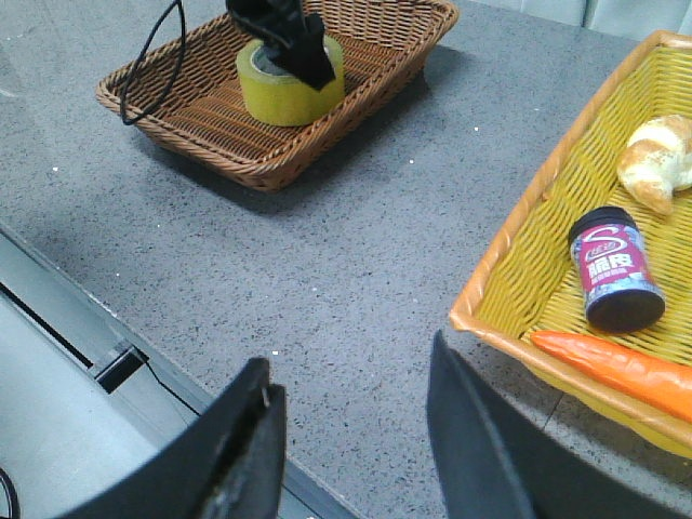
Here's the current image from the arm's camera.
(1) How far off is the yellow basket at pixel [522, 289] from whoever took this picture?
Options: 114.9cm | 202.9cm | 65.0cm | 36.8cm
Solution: 36.8cm
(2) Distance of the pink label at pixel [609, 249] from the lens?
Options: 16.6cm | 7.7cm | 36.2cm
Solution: 36.2cm
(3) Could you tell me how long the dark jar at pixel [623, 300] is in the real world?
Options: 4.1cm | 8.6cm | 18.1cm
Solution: 8.6cm
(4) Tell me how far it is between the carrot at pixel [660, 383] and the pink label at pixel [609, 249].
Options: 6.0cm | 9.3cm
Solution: 9.3cm
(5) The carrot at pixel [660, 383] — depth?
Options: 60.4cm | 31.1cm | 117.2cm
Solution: 31.1cm
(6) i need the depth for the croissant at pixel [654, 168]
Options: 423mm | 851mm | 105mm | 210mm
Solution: 423mm
